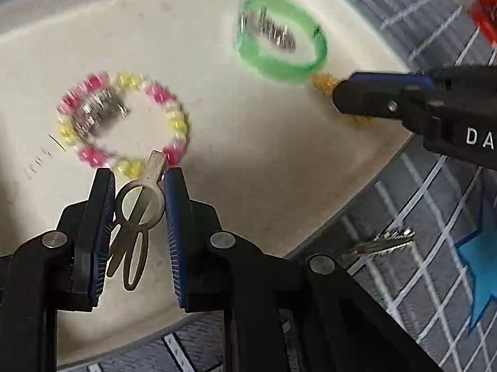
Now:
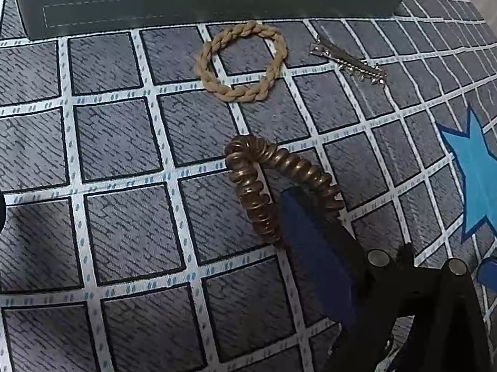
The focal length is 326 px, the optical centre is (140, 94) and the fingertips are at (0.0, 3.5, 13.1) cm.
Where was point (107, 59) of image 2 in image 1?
[143, 365]
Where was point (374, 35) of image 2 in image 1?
[402, 173]
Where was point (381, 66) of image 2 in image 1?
[409, 219]
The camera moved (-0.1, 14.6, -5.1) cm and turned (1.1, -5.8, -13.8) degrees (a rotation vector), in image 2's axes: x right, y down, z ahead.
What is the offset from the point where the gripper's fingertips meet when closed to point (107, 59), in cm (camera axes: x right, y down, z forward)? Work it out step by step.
Match in image 1: (143, 365)
Lens distortion: too large to triangulate
Depth ≈ 16.4 cm
Right of the camera = (x − centre x) × depth / focal length = (107 − 140) × 16.4 / 326 = -1.7 cm
Down from the camera = (y − centre y) × depth / focal length = (59 − 94) × 16.4 / 326 = -1.8 cm
From the fingertips = (right, down, depth) − fingertips = (-1.7, -1.8, 16.4) − (0.0, 3.5, 13.1) = (-1.7, -5.3, 3.3) cm
Between the fingers? no
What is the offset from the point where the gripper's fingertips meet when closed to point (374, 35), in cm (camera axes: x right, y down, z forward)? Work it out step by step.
Match in image 1: (402, 173)
Lens distortion: too large to triangulate
Depth ≈ 19.9 cm
Right of the camera ≈ 17.9 cm
Down from the camera ≈ -4.5 cm
From the fingertips = (right, down, depth) − fingertips = (17.9, -4.5, 19.9) − (0.0, 3.5, 13.1) = (17.9, -8.0, 6.8) cm
Between the fingers? no
